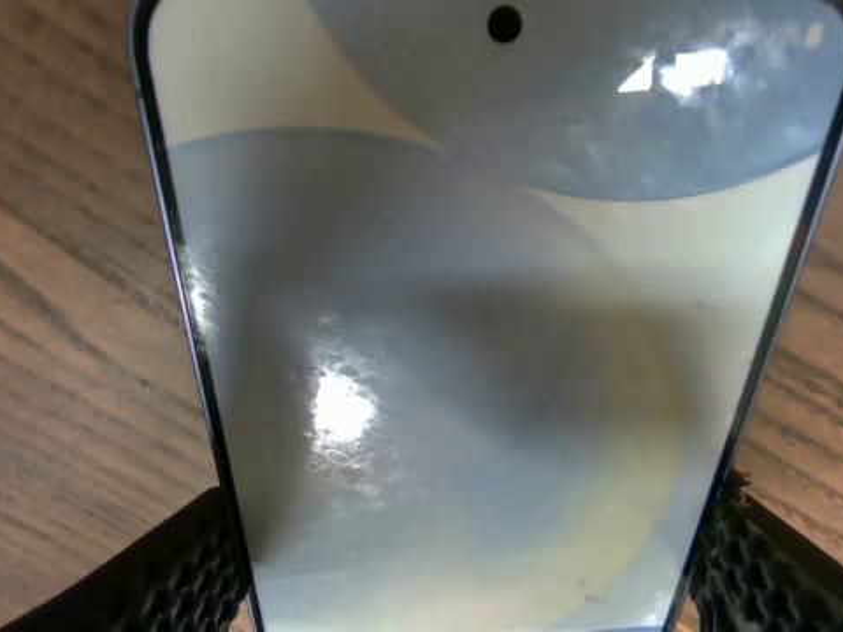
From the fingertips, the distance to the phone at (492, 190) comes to 6 cm.
